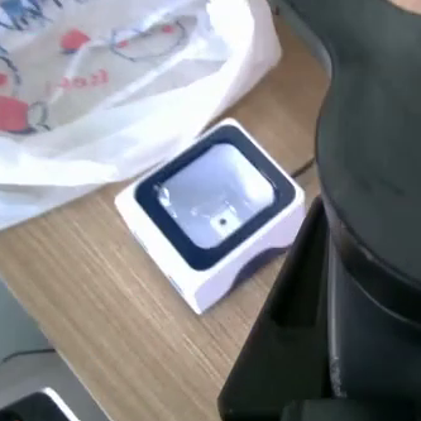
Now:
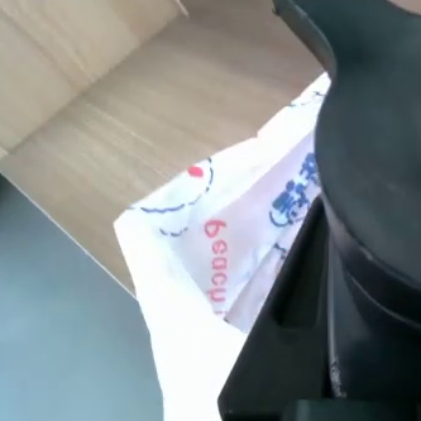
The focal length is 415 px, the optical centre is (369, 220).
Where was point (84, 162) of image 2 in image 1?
out of view
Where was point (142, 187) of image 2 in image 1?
out of view
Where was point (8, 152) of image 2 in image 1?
out of view
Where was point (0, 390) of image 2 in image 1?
out of view
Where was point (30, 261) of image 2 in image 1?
out of view
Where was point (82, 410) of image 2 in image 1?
out of view
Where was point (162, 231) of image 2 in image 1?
out of view
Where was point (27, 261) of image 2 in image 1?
out of view
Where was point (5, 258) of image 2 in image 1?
out of view
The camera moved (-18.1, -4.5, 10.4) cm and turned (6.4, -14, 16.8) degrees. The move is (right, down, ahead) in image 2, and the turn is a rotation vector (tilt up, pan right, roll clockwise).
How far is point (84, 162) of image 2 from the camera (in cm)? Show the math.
In image 1: out of view, so can't triangulate
Depth by eye ~ 49.6 cm
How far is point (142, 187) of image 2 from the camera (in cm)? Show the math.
In image 1: out of view, so can't triangulate
Depth by eye ~ 45.1 cm
